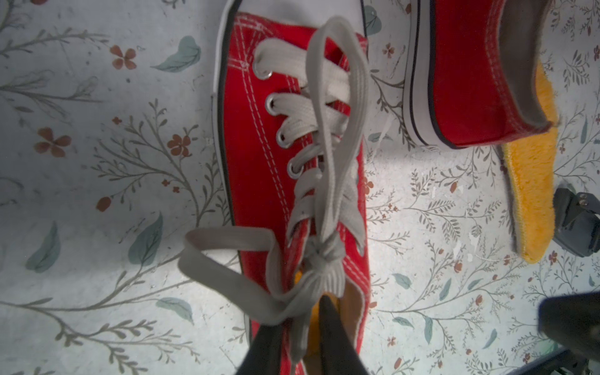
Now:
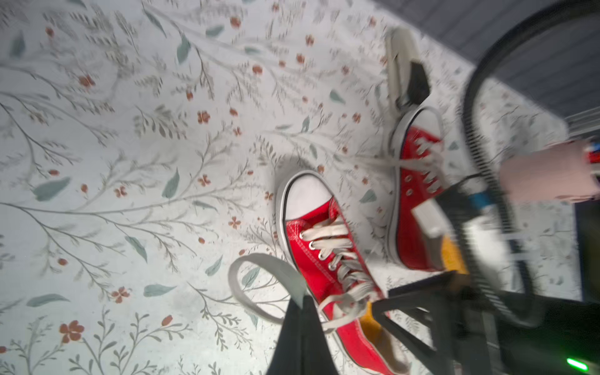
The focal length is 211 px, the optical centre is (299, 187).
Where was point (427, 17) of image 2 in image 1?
out of view
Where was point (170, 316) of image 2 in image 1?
out of view
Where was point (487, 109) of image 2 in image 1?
out of view
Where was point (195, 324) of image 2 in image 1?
[54, 362]
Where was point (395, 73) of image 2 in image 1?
out of view
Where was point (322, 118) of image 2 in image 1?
out of view
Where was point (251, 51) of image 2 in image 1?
out of view
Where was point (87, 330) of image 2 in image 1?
out of view
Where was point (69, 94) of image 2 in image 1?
out of view
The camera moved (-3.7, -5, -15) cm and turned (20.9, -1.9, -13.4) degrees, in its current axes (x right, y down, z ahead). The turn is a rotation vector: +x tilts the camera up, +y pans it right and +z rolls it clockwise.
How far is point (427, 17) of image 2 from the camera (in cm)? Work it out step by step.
In image 1: out of view, so can't triangulate
Depth by eye ≈ 44.2 cm
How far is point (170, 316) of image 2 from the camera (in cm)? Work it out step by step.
In image 1: out of view, so can't triangulate
Depth by eye ≈ 23.1 cm
